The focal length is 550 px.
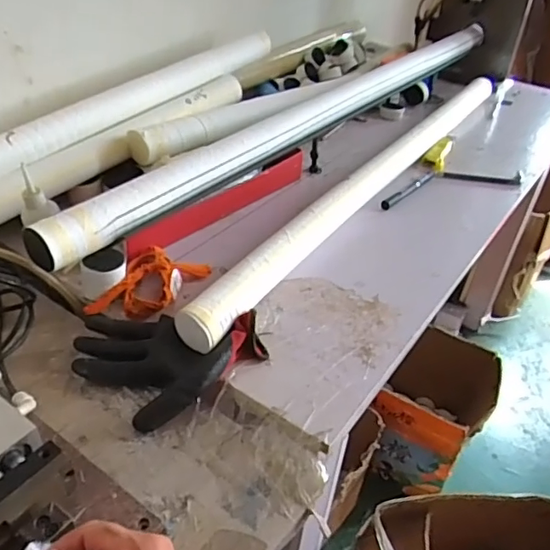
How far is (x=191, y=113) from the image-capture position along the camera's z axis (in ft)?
2.839

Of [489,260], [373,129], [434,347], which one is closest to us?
[373,129]

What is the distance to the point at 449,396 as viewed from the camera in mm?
1334

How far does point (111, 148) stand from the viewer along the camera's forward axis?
0.774m

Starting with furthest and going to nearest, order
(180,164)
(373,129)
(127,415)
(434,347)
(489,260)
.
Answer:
(489,260)
(434,347)
(373,129)
(180,164)
(127,415)

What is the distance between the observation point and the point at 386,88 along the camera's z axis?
1023mm

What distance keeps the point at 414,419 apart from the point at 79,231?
82.4 cm

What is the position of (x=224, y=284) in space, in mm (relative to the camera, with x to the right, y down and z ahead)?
(-55, 11, 599)

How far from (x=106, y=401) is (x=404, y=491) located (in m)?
0.898

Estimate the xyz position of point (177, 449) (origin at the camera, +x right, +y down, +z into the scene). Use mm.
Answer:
(-92, 164, 514)

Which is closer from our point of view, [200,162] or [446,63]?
[200,162]

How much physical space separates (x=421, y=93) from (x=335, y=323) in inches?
29.76

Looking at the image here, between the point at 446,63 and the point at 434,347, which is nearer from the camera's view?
the point at 446,63

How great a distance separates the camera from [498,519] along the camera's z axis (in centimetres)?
111.6

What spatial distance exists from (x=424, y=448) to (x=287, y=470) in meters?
0.750

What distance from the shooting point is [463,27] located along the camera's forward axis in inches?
51.79

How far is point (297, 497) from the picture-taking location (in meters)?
0.480

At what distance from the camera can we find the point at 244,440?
519 mm

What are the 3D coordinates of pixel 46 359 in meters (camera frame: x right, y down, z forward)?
(-0.247, 0.092, 0.592)

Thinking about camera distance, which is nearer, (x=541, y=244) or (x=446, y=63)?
(x=446, y=63)

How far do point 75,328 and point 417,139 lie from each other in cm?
67.1

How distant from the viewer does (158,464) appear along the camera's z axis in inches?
19.80

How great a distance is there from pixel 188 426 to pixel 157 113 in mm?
517
